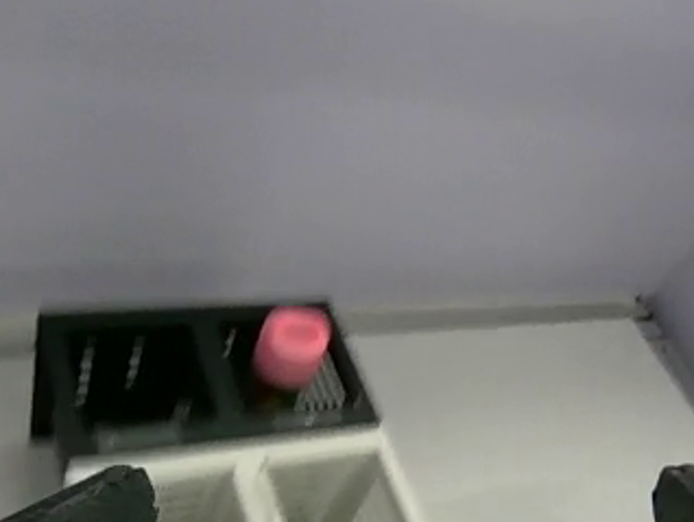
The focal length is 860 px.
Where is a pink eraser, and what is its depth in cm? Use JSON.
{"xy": [293, 341], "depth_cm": 52.1}
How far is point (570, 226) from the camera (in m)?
0.845
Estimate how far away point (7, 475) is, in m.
0.558
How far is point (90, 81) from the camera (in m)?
0.525
